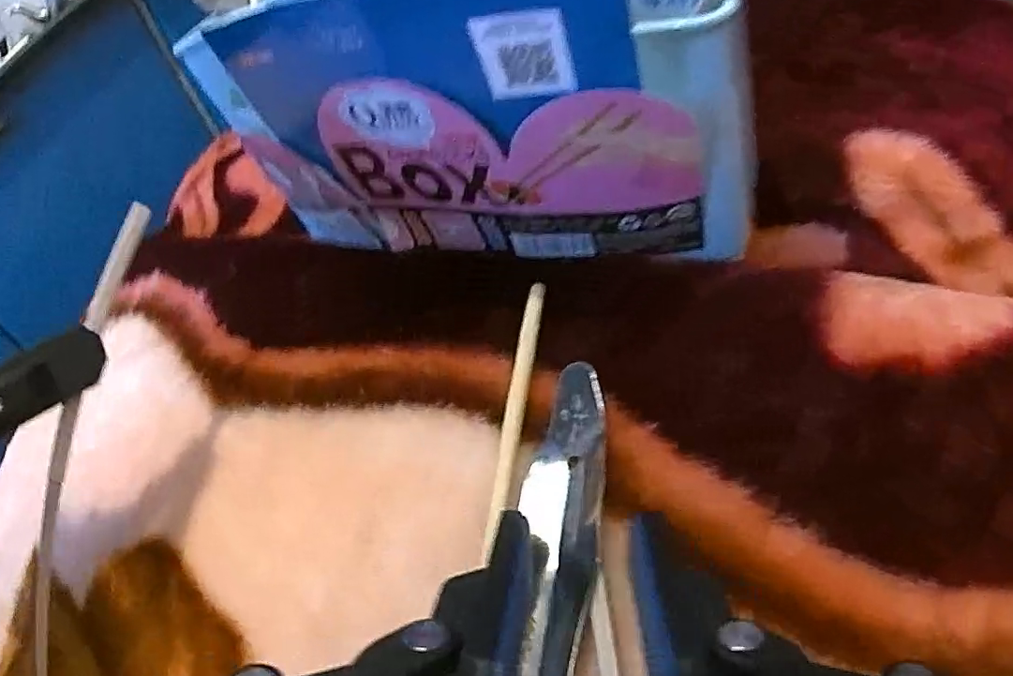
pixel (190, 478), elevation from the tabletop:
0.000 m.
